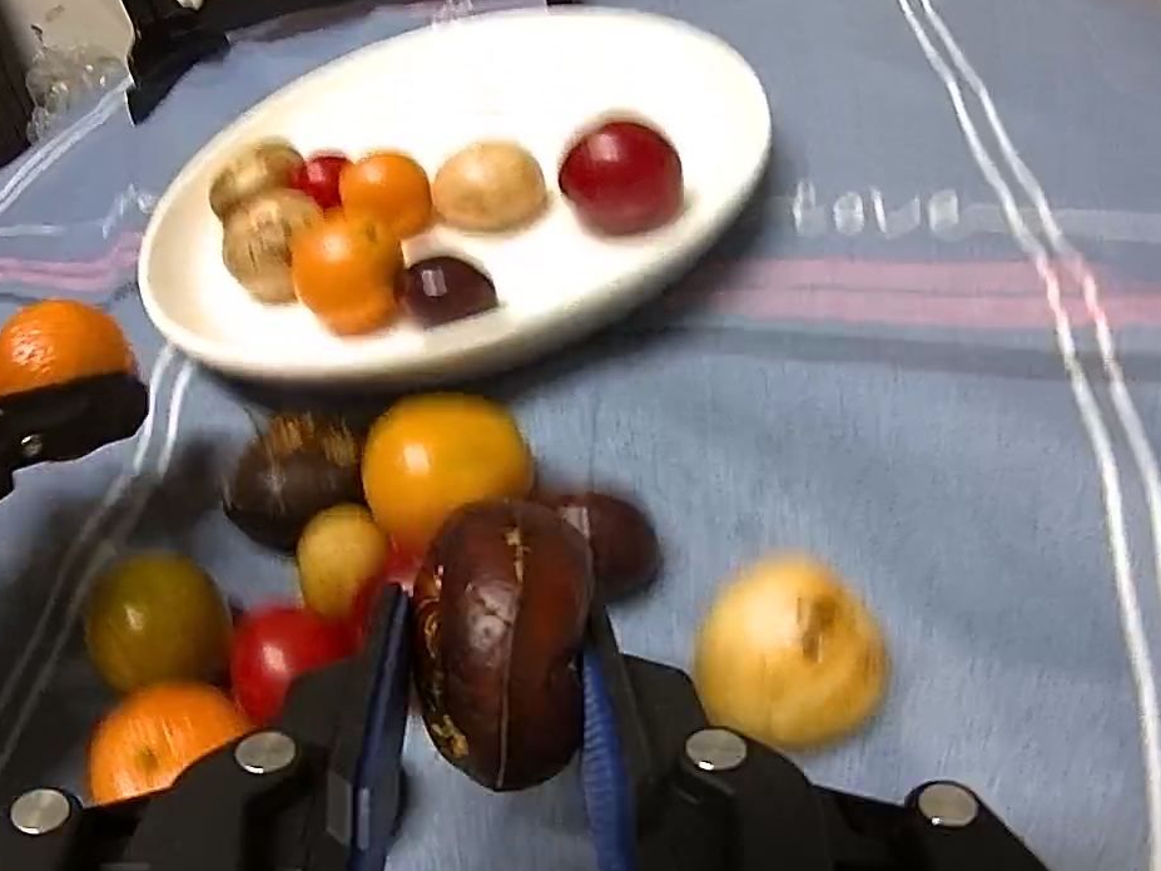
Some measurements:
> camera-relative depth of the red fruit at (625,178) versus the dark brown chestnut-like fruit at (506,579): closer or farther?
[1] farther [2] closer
1
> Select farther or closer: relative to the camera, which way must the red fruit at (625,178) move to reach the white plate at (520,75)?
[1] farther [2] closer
1
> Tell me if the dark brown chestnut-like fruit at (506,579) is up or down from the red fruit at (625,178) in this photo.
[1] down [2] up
1
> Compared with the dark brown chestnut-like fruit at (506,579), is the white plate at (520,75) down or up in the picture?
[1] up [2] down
1
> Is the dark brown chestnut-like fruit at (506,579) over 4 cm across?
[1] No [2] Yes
1
